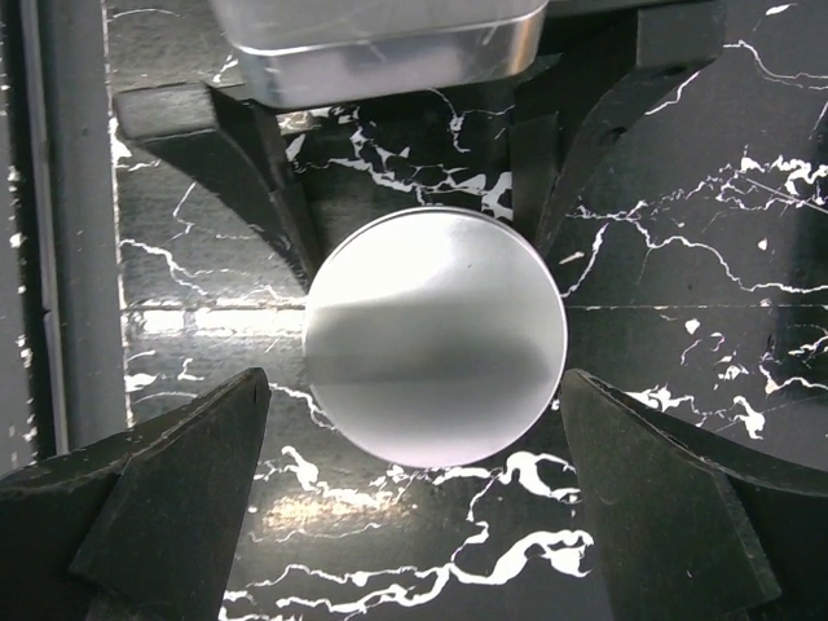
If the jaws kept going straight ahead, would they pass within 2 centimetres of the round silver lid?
yes
